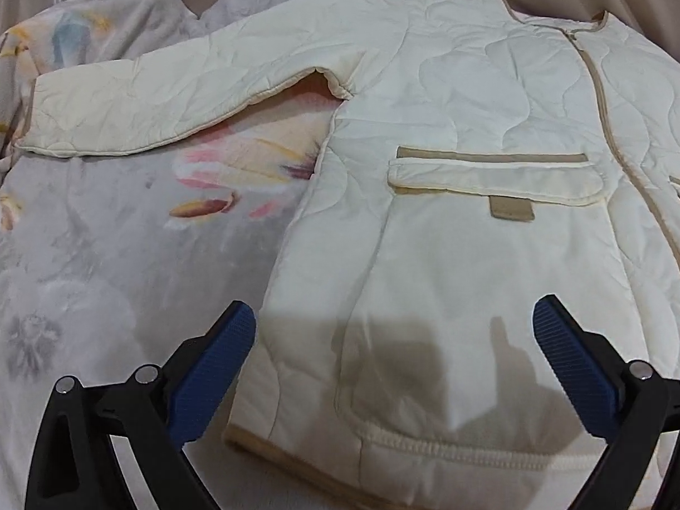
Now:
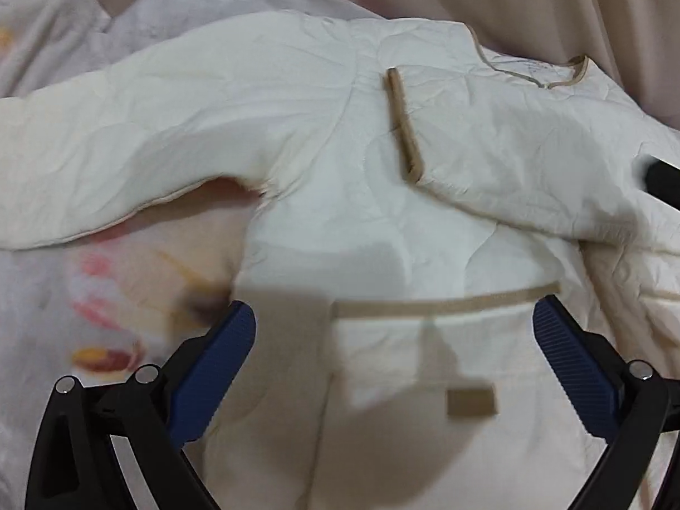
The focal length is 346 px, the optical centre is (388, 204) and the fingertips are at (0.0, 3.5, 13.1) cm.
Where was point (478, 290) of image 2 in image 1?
[514, 151]
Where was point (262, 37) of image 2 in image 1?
[335, 4]
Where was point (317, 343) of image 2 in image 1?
[383, 171]
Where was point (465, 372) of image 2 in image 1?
[505, 188]
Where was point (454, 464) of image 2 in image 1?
[500, 248]
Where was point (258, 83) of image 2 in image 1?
[335, 33]
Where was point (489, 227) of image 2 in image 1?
[523, 115]
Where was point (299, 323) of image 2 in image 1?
[370, 161]
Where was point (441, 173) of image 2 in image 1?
[479, 78]
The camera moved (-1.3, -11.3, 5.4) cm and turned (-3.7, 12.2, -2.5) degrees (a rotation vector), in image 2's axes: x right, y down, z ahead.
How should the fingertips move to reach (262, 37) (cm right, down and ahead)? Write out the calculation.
Match in image 1: (335, 4)
Lens distortion: too large to triangulate
Depth ≈ 27.4 cm
Right of the camera ≈ -11.5 cm
Down from the camera ≈ -15.3 cm
Offset = (right, down, depth) − fingertips = (-11.5, -15.3, 27.4) − (0.0, 3.5, 13.1) = (-11.5, -18.8, 14.3) cm
Between the fingers? no
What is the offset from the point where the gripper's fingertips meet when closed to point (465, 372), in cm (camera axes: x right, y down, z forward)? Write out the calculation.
Match in image 1: (505, 188)
Lens distortion: too large to triangulate
Depth ≈ 17.3 cm
Right of the camera ≈ 4.3 cm
Down from the camera ≈ 9.4 cm
Offset = (right, down, depth) − fingertips = (4.3, 9.4, 17.3) − (0.0, 3.5, 13.1) = (4.3, 5.9, 4.2) cm
Between the fingers? no
